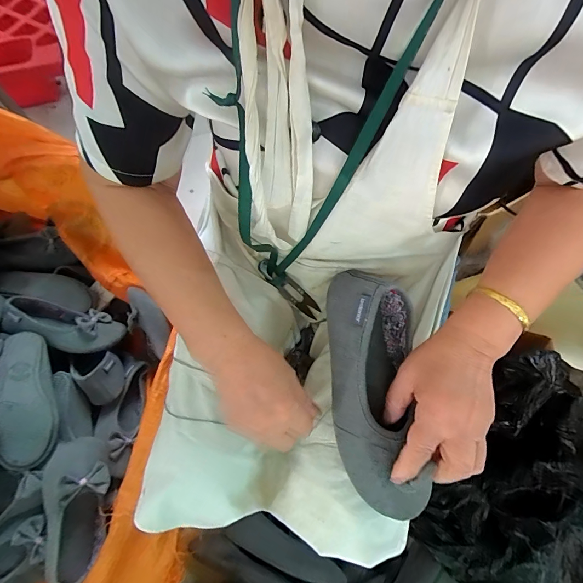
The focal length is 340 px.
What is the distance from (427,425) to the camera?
0.937 ft

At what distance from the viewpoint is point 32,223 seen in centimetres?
90.5

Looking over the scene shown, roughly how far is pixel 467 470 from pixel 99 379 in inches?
25.39

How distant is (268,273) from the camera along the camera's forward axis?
0.423 metres

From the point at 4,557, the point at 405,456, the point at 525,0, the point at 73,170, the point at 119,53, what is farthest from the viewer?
the point at 73,170

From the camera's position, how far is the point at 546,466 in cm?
55.1

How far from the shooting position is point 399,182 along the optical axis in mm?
239

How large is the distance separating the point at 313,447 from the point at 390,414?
104 mm

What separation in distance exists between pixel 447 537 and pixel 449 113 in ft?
2.034

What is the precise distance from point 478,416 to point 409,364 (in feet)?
0.230

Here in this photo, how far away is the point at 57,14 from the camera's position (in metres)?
0.223

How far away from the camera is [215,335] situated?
12.27 inches

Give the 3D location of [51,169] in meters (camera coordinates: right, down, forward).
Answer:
(-0.513, -0.260, 0.724)

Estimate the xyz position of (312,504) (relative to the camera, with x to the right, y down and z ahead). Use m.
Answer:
(0.022, 0.227, 0.360)

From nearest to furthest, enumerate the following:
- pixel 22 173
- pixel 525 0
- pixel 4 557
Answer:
pixel 525 0
pixel 4 557
pixel 22 173

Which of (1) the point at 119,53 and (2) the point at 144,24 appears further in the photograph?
(1) the point at 119,53

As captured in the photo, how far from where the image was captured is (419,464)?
0.291 metres

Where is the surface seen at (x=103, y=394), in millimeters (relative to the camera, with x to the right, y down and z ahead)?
(-371, 203, 670)

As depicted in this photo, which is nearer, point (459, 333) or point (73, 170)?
point (459, 333)

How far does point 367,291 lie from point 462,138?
0.161 meters

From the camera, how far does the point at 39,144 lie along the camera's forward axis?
0.672m

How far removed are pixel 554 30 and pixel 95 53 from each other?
26.2 cm
